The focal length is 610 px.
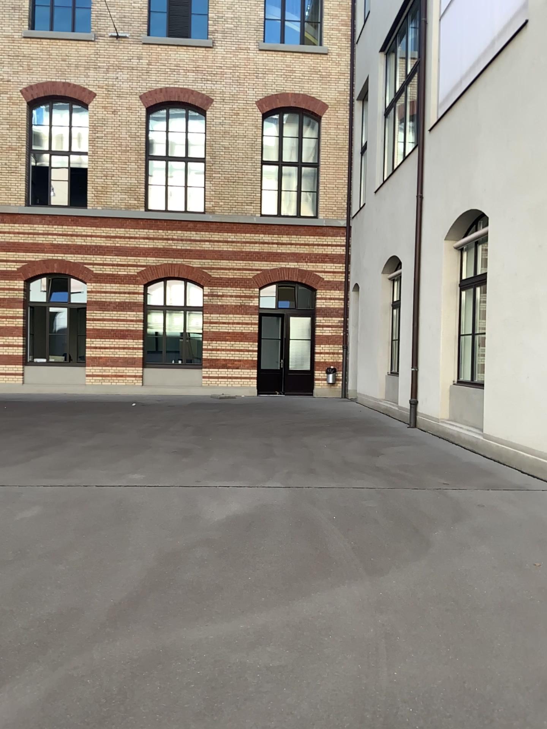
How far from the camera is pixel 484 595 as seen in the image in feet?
11.0

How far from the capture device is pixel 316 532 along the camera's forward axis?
173 inches

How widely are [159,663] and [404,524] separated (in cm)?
251

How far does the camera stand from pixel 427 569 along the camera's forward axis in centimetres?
372

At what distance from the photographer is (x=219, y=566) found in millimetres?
3721

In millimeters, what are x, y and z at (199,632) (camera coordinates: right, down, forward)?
(-357, 1281, 2887)

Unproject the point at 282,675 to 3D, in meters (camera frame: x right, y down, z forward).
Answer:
(0.03, 1.30, 2.54)

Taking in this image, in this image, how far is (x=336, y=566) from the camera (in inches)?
148

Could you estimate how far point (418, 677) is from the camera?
2.52 meters

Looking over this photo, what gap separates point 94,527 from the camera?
4.42m

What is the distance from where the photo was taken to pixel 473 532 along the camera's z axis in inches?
177

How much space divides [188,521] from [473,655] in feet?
8.06

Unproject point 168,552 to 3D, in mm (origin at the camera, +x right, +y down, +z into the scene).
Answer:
(-693, 1236, 3953)

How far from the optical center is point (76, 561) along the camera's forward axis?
3.78 m

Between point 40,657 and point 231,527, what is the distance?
1977mm
